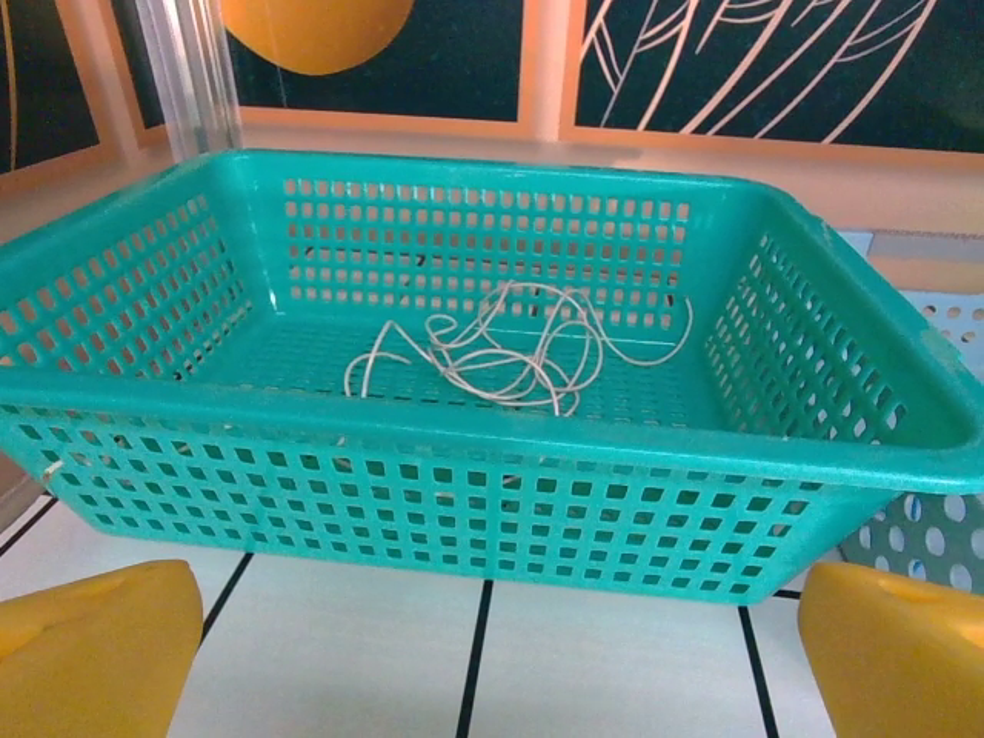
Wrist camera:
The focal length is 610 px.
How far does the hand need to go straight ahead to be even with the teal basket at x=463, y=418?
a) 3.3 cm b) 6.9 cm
b
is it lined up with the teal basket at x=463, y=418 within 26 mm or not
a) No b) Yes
b
